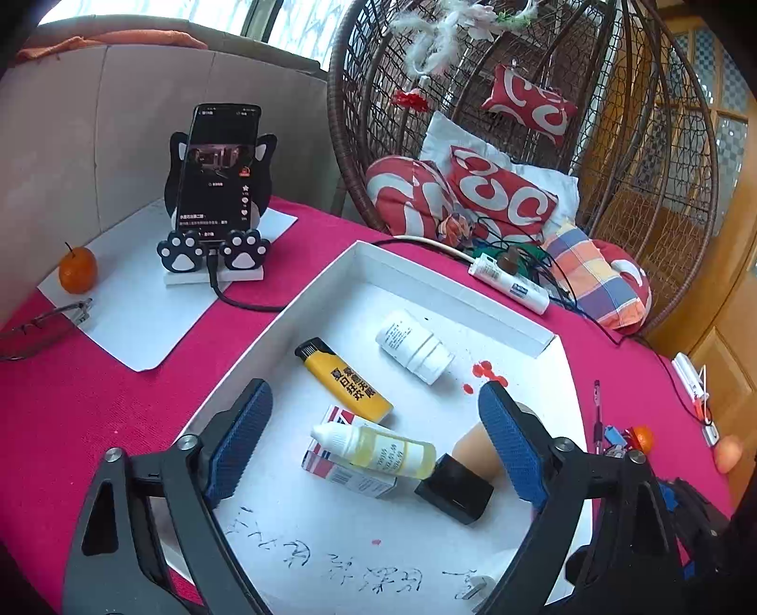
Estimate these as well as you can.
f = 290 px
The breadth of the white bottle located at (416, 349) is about 3 centimetres.
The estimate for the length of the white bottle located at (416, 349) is 6 centimetres.
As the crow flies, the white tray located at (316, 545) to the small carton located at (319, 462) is 5 centimetres.
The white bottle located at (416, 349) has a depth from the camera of 21 centimetres.
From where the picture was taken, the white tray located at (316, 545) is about 12 centimetres away.
